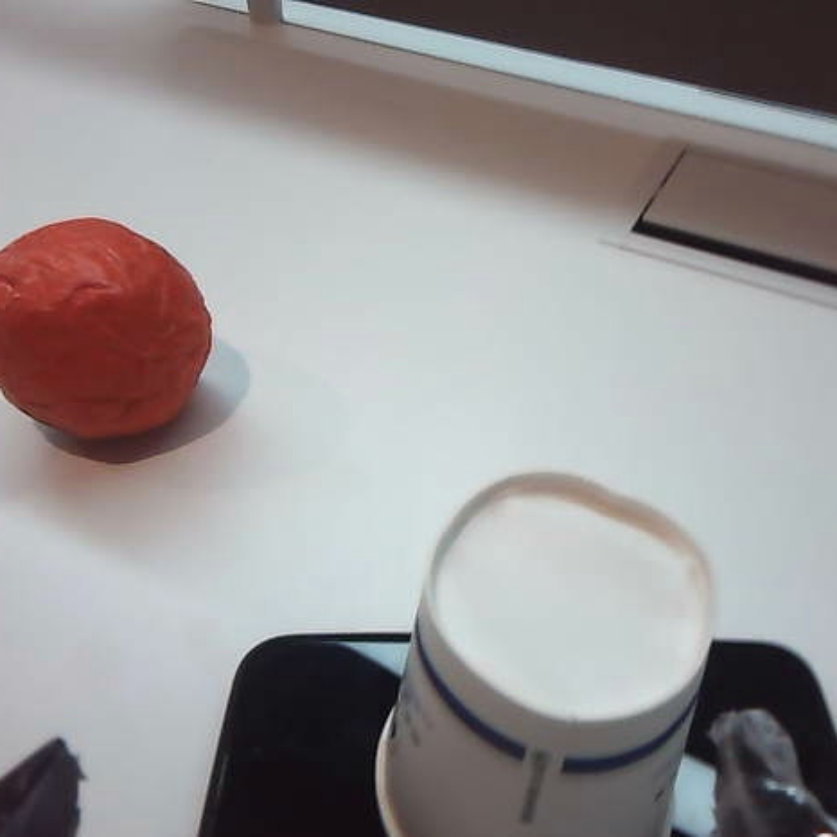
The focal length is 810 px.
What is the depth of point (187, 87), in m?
0.504
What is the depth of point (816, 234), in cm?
40.6
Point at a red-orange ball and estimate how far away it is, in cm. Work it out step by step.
Position in the image: (88, 318)
Opposite edges: (41, 421), (135, 233)
Apparent size = √((135 − 41)² + (421 − 233)²) = 210 px
Real size ≈ 7.0 cm
Distance = focal length × real size / apparent size = 810 × 7.0 / 210 = 27.0 cm
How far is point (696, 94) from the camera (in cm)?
51.3
